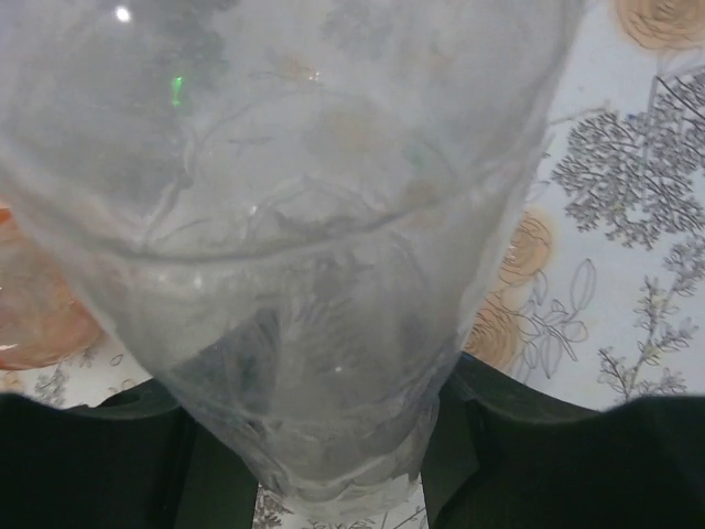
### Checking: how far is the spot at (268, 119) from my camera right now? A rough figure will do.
Approximately 18 cm.

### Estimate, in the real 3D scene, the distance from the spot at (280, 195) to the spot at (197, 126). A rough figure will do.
5 cm or so.

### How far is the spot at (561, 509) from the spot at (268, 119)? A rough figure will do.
Approximately 17 cm.

